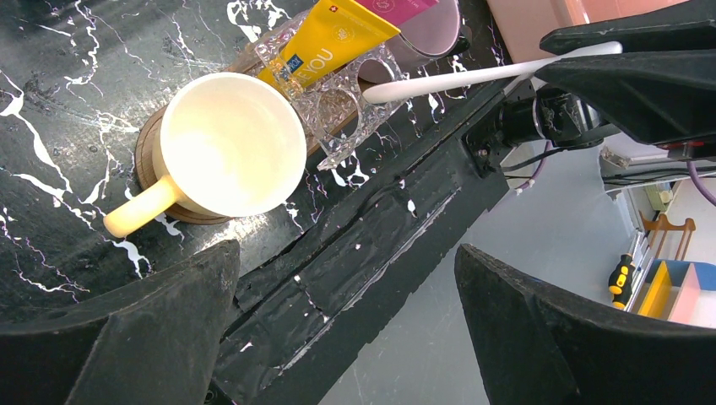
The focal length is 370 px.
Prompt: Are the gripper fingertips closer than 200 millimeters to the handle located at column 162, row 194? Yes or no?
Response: Yes.

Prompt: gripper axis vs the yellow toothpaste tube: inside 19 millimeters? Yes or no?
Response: No.

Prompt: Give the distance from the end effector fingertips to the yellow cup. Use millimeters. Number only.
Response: 110

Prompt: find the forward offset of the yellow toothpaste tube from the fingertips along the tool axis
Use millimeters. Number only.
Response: 126

